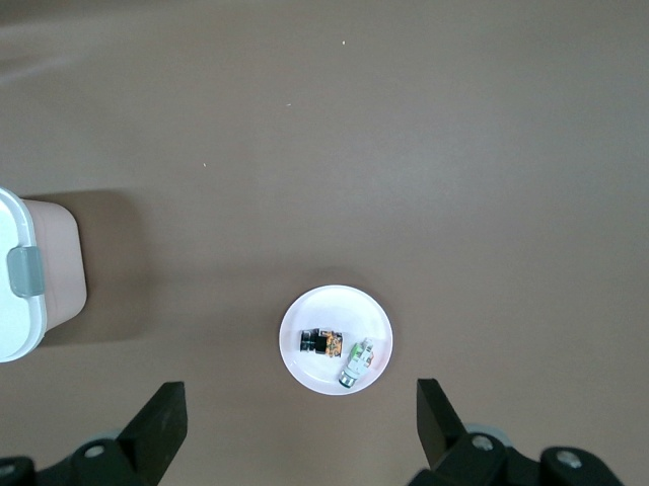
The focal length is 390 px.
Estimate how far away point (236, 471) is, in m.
0.685
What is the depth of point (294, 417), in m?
0.673
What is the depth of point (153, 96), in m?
0.635
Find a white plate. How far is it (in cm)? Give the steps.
Location: (343, 309)
Endpoints: (279, 340), (391, 340)
Span in pixels = 391 - 279 = 112 px
Real span ≈ 18.4 cm
Distance = focal length × real span / span in pixels = 390 × 18.4 / 112 = 64.1 cm
